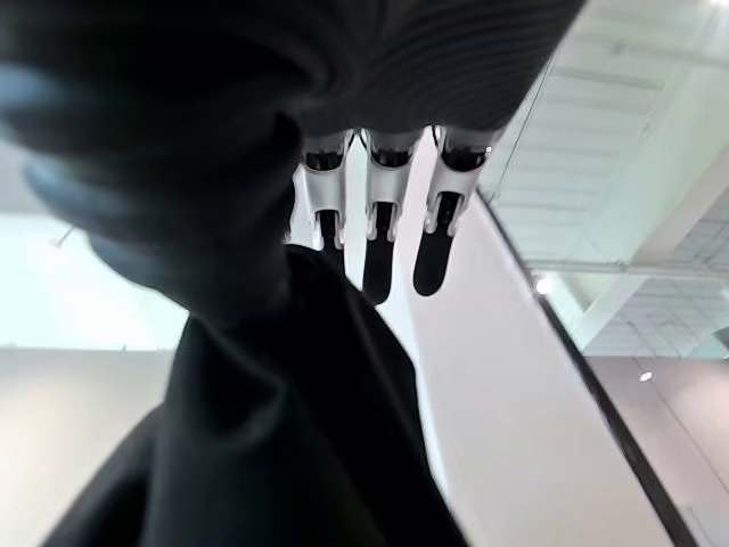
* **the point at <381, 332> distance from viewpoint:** 8.8 centimetres
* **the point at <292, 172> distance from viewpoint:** 6.7 centimetres
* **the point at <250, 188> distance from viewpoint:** 6.2 centimetres
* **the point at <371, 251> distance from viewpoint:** 18.0 centimetres
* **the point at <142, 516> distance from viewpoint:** 6.7 centimetres
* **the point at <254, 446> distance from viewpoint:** 6.3 centimetres
